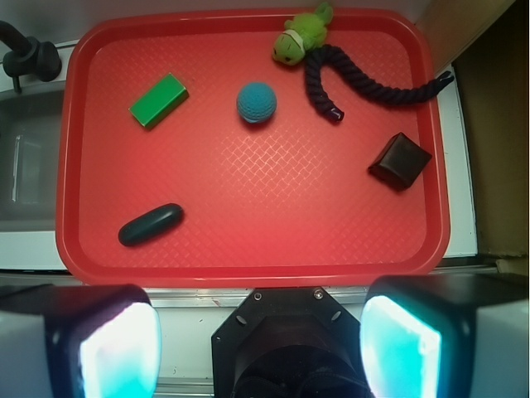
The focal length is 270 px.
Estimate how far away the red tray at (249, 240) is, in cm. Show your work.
Physical span: about 40.3 cm
Opposite edges: (60, 153), (442, 143)
Span in the image = sqrt((442 - 60)^2 + (153 - 143)^2) = 382 px
Distance = focal length * physical span / span in the image = 270 * 40.3 / 382 = 28.5 cm
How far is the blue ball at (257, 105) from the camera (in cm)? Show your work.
Physical span: about 4.0 cm
Opposite edges: (257, 82), (257, 123)
Span in the image = 123 - 82 = 41 px
Distance = focal length * physical span / span in the image = 270 * 4.0 / 41 = 26.3 cm
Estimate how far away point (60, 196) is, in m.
0.276
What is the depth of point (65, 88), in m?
0.292
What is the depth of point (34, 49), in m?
0.276
